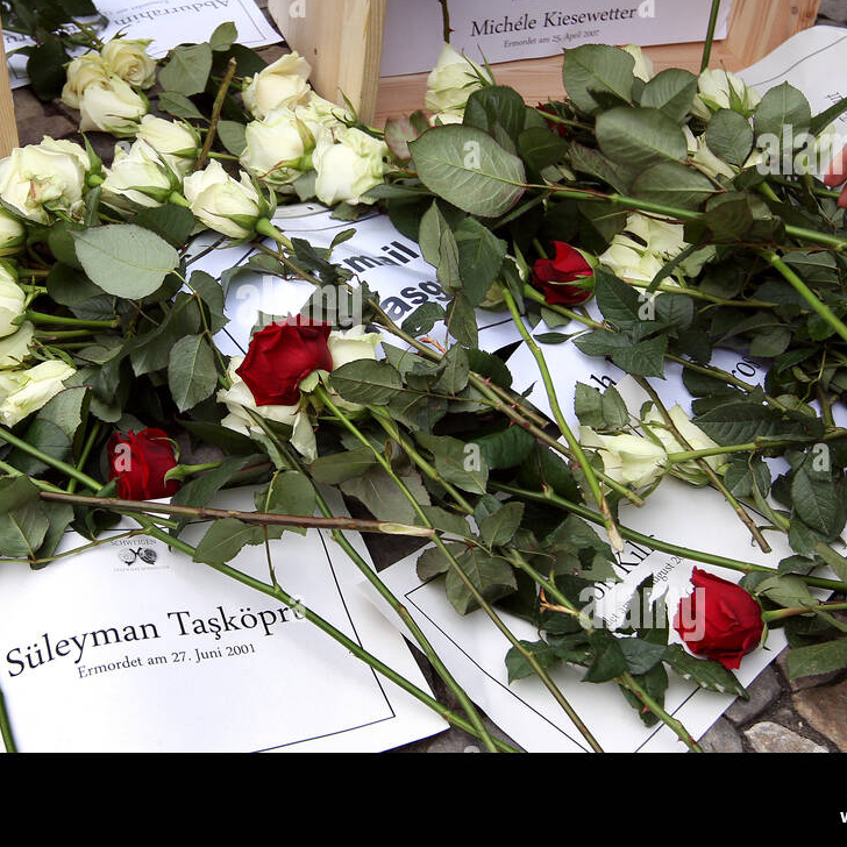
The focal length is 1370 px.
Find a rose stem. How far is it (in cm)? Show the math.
Position in the image: (463, 574)
Edge pixels: (324, 390), (599, 752)
Size in pixels = sqrt((599 - 324)^2 + (752 - 390)^2) = 455 px
Real size: about 32.0 cm
Distance from the camera = focal length * real size / size in pixels = 1370 * 32.0 / 455 = 96.4 cm
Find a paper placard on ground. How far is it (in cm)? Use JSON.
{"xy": [171, 653], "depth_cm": 93.7}
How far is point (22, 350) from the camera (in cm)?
100.2
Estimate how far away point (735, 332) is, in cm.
106.3
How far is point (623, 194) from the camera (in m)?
1.06
